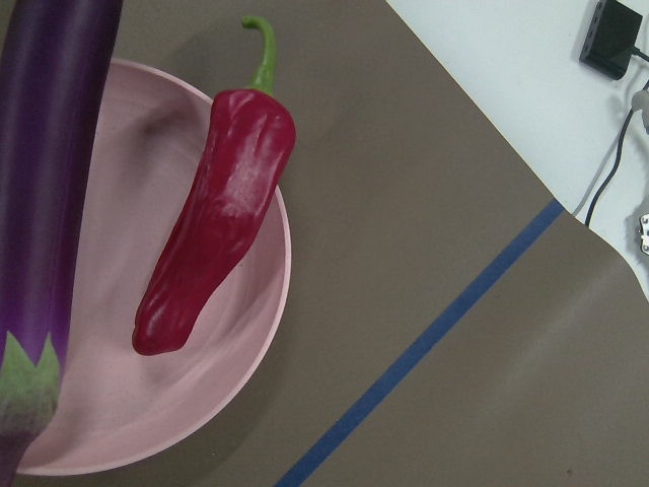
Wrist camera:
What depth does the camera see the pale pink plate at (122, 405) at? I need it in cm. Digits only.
24.0
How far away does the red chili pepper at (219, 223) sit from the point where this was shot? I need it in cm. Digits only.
21.2
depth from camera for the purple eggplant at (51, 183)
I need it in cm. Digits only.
20.0
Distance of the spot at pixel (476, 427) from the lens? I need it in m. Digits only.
0.280
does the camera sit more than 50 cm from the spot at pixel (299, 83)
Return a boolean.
false
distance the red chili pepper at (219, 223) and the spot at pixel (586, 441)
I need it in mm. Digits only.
261
